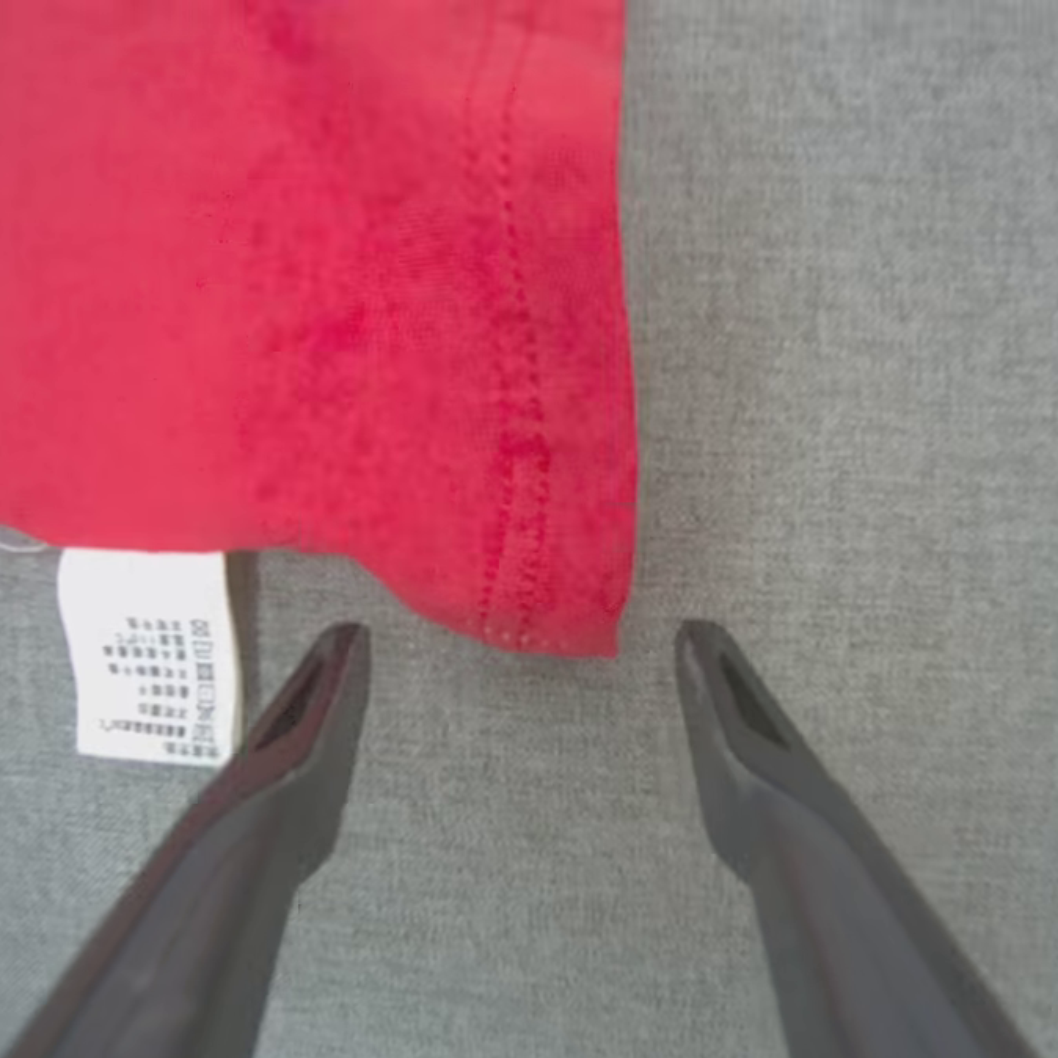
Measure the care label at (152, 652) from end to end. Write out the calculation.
True span ≈ 3.1 cm
Endpoints: (150, 762), (154, 555)
Span in the image = √((154 − 150)² + (762 − 555)²) = 207 px
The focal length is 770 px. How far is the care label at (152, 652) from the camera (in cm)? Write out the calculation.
Depth = focal length × true span / span in the image = 770 × 3.1 / 207 = 11.5 cm
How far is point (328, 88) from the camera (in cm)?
10.1
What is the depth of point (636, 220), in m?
0.108
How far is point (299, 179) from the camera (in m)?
0.105
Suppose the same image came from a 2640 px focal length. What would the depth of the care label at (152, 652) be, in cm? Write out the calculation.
Depth = focal length × true span / span in the image = 2640 × 3.1 / 207 = 39.5 cm
